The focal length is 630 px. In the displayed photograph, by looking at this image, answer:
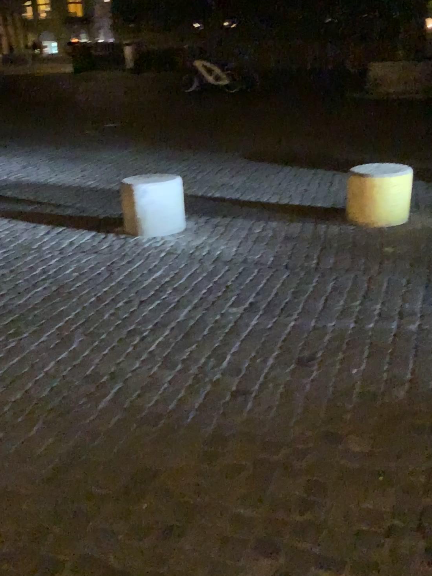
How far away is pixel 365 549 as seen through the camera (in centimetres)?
184

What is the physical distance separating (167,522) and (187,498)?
0.13 m

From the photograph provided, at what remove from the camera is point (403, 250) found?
462 cm

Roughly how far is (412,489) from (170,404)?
3.41 ft

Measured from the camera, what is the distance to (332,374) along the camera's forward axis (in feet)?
9.27

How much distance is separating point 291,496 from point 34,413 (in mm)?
1159

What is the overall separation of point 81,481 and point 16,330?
143 centimetres

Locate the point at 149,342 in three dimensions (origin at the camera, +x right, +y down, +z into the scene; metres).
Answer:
(-0.34, 0.28, 3.21)

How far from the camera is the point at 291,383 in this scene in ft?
9.07

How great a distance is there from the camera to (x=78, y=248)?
492 cm

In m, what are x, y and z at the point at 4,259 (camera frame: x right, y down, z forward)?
(-1.55, -0.21, 4.64)

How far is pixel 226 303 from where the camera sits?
3670 mm

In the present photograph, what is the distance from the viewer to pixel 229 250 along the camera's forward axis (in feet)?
15.5

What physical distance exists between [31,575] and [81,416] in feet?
2.71

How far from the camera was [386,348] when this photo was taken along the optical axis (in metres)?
3.05

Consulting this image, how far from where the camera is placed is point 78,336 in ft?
10.9

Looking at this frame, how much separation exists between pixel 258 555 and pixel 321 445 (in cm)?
59

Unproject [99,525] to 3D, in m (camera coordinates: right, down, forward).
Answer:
(-0.37, 0.76, 1.98)
